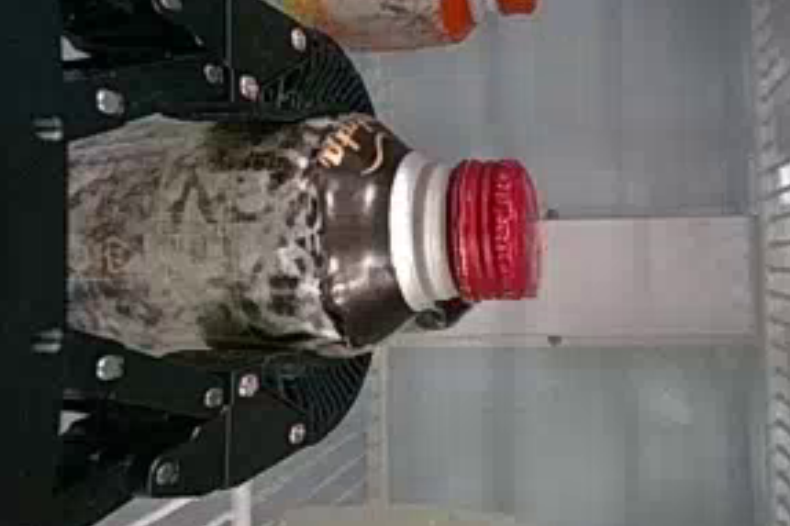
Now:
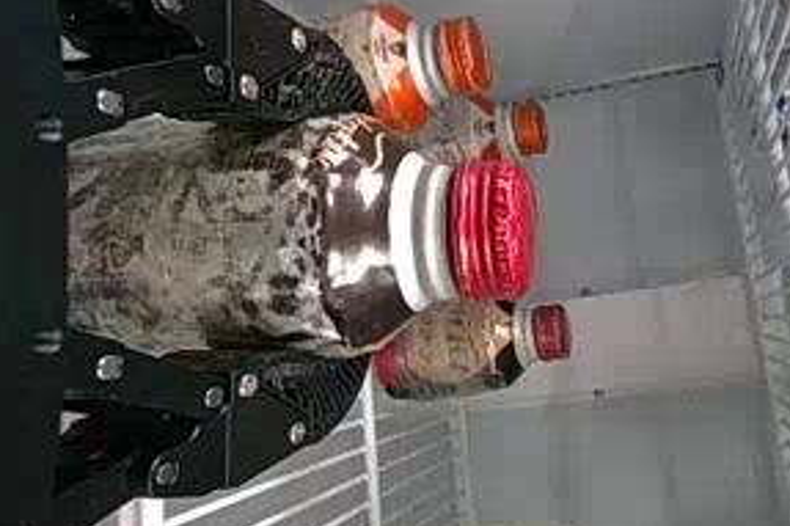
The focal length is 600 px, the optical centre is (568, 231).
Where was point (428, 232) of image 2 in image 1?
moved
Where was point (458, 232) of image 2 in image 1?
moved
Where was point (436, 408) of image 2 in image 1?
hidden
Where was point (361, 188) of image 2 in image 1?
moved
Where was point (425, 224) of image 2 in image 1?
moved
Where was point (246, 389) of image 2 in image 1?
on the gripper
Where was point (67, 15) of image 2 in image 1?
on the gripper
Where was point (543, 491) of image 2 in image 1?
[476, 451]
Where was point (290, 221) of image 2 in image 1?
moved
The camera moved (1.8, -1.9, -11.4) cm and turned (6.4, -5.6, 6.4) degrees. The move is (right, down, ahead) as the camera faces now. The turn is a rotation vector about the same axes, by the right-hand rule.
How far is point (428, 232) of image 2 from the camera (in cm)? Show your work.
Same point in image 1: it moved, so can't triangulate
Depth ~ 16.0 cm
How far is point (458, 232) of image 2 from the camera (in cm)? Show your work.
Same point in image 1: it moved, so can't triangulate
Depth ~ 16.0 cm
